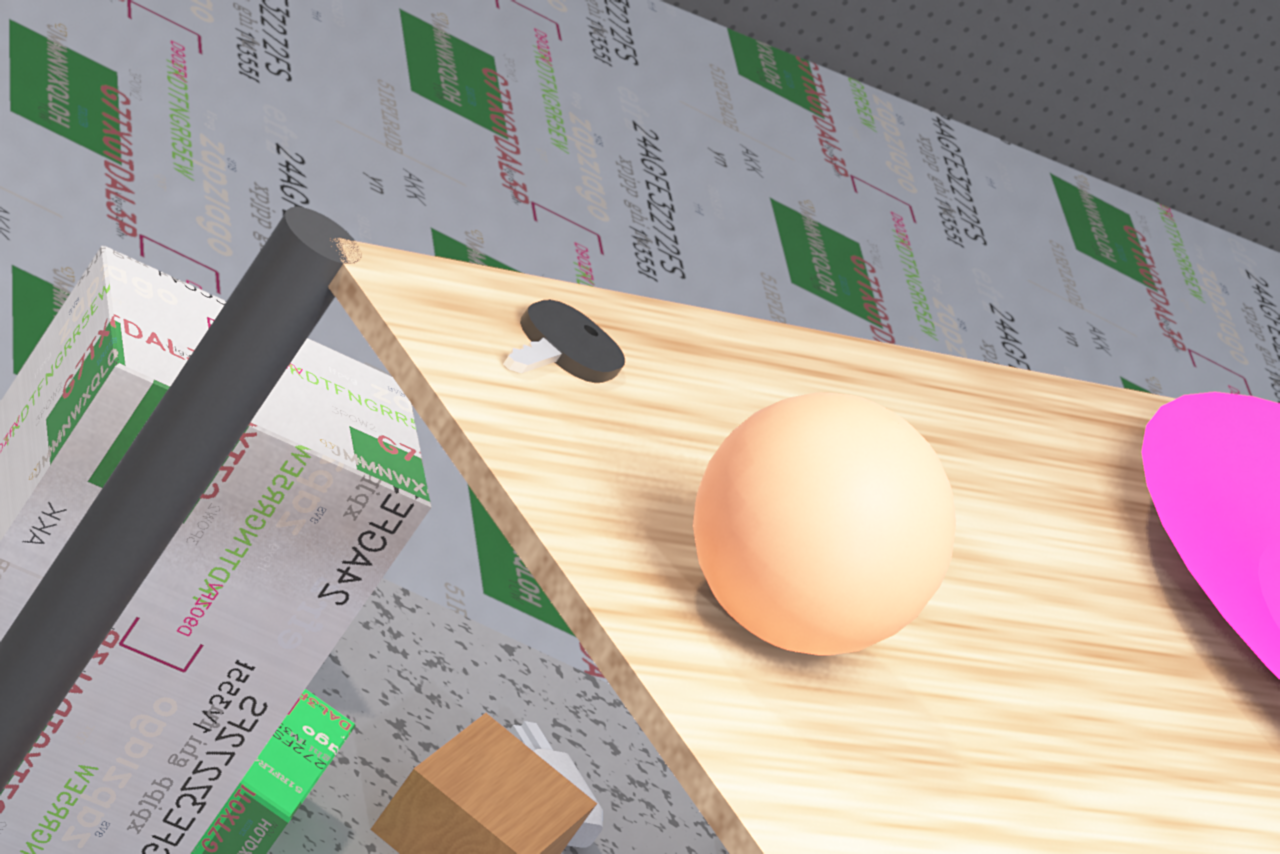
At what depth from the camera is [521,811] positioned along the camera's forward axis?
1.665 meters

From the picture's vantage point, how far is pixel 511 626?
3.789 meters

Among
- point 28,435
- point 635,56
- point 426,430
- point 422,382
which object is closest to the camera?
point 422,382

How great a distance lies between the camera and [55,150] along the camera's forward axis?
3.977 m

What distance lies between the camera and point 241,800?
157.7cm

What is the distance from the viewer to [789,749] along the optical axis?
1.152m

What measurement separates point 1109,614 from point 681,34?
11.808 ft

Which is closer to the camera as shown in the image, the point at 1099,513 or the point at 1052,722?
the point at 1052,722

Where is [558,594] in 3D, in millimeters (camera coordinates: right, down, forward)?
(-17, 36, 1159)

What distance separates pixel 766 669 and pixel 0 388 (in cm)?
251.1

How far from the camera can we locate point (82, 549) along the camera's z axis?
125.4 cm

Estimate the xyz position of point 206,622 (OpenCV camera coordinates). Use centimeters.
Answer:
(-11.6, 5.2, 145.5)

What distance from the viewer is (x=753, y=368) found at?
4.268 ft

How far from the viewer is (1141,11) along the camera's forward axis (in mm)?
5091

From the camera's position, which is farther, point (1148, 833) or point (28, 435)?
point (28, 435)

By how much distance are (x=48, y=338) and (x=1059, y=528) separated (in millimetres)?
298

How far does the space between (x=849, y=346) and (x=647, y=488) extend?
0.144 meters
